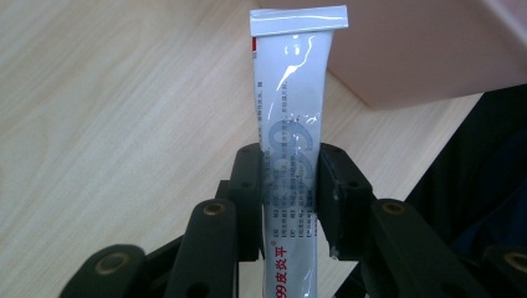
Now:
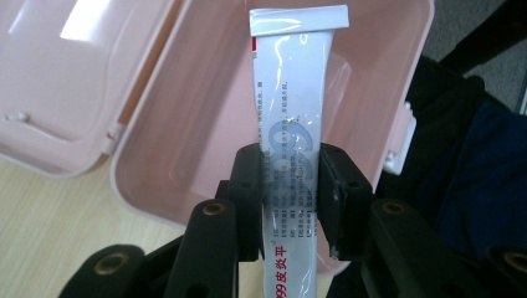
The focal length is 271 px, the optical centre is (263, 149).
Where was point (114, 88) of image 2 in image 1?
out of view
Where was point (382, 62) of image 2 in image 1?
out of view
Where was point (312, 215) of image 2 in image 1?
moved
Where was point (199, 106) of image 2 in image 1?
out of view
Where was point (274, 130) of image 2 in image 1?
moved
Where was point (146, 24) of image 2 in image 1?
out of view
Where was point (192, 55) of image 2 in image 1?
out of view
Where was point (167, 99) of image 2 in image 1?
out of view
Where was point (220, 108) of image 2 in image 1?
out of view
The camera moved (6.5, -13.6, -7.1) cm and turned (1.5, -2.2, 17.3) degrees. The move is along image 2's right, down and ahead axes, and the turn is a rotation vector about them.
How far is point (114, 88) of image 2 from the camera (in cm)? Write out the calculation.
In image 1: out of view, so can't triangulate
Estimated depth ≈ 18.8 cm
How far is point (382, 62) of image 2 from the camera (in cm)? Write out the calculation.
In image 1: out of view, so can't triangulate
Estimated depth ≈ 23.9 cm
